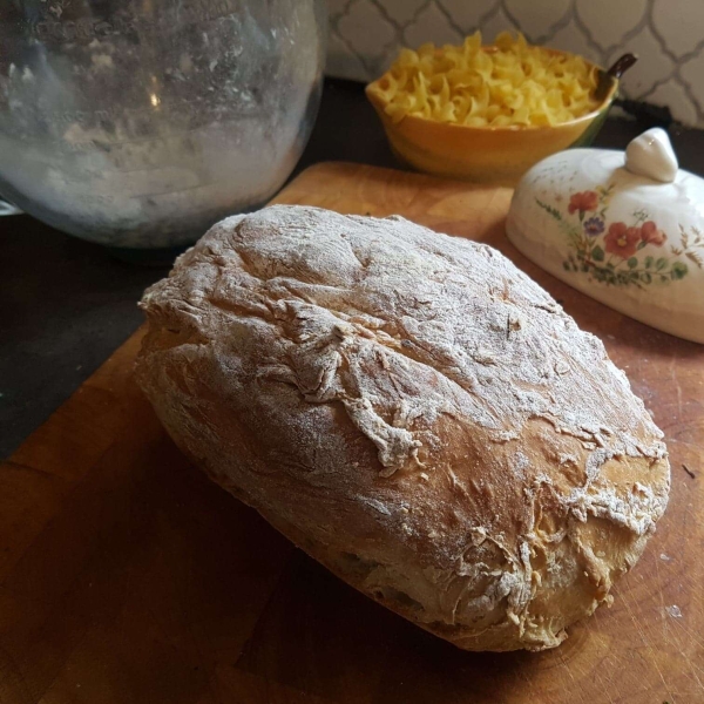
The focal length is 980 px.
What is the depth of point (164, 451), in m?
0.511
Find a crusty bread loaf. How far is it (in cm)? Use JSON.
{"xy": [410, 418], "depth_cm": 43.2}
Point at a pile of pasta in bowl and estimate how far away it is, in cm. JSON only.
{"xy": [488, 107], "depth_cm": 65.9}
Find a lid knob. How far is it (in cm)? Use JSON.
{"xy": [652, 156], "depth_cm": 56.5}
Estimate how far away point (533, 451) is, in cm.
43.3
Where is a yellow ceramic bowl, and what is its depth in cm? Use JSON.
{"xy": [486, 141], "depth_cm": 65.2}
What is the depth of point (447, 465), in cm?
42.9
